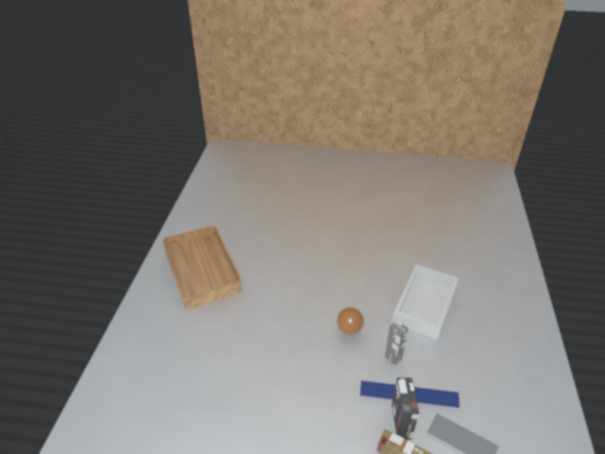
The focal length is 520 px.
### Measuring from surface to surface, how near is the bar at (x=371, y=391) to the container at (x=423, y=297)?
0.088m

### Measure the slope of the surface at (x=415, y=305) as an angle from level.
0 degrees

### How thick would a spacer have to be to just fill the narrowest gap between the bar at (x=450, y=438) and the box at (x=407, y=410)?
0.018m

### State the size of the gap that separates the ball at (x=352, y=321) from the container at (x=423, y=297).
0.046m

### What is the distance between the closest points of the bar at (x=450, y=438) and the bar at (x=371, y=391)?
0.016m

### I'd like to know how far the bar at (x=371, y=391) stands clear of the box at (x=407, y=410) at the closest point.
0.006m

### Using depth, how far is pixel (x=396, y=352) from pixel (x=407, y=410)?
0.111m

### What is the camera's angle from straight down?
50 degrees

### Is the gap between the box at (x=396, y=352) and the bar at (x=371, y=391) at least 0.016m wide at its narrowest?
yes

